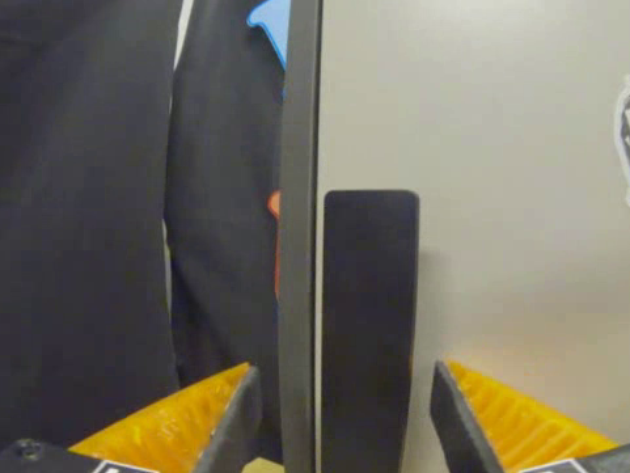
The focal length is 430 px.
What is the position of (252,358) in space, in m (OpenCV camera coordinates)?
(-0.146, 0.318, 0.913)

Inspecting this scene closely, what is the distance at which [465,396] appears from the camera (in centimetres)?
11.3

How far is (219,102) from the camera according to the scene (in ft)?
3.164

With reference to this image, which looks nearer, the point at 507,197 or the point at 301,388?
the point at 507,197

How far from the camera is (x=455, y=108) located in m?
0.141

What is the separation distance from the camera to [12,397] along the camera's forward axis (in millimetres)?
619

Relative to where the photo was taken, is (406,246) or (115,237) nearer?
(406,246)

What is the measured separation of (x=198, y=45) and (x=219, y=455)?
3.816ft

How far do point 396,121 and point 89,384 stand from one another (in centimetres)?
92.2

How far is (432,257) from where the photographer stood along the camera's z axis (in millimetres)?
149

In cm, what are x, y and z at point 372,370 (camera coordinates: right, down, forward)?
(1.9, 5.1, 13.1)

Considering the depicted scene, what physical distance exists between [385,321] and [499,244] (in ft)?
0.168

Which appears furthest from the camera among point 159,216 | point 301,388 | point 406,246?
point 159,216

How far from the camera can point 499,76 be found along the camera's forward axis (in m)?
0.132

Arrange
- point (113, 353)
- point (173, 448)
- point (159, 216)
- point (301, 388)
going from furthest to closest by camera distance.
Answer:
point (159, 216) > point (113, 353) > point (301, 388) > point (173, 448)

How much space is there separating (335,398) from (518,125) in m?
0.128

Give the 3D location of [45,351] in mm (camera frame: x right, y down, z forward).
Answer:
(-549, 275, 693)

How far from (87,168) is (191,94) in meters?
0.370

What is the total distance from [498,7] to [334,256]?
0.415 ft

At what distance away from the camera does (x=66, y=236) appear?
0.763 meters

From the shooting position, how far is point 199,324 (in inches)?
38.92

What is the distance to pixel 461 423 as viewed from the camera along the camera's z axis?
10.1 cm
